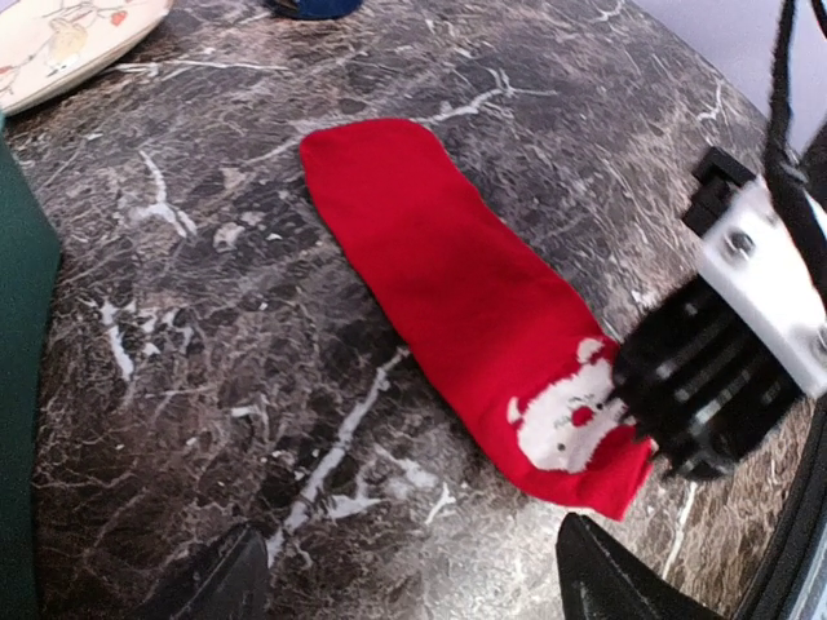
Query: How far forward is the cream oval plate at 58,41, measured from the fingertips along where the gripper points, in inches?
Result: 9 inches.
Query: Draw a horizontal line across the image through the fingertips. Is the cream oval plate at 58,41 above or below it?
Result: Above.
